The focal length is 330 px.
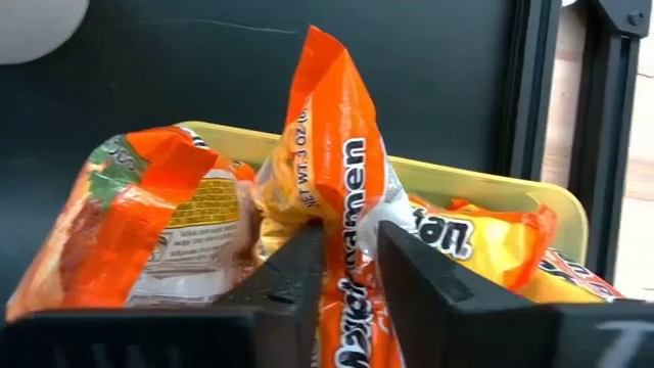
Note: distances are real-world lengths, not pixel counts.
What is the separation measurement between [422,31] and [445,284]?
0.158 metres

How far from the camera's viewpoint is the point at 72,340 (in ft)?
0.113

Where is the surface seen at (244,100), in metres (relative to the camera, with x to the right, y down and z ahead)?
(-0.041, -0.041, 0.169)

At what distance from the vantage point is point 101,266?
0.091m

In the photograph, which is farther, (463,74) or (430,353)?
(463,74)

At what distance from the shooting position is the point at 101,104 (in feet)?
0.523

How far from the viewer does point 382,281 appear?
99 millimetres

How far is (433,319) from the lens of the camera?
0.214 ft

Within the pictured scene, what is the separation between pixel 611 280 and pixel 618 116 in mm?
95

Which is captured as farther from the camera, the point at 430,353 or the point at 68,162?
the point at 68,162

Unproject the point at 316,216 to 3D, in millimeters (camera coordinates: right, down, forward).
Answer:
(-3, 10, 99)

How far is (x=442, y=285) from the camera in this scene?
6.5 cm

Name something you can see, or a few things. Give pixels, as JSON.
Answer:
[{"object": "orange Maruchan packet", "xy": [342, 133]}]

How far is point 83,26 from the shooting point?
15.7 cm

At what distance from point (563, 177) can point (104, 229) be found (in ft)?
0.760

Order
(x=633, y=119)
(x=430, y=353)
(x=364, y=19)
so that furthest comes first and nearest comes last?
(x=633, y=119)
(x=364, y=19)
(x=430, y=353)

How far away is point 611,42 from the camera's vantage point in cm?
19.1

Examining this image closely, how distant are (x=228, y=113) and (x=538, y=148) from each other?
0.171m
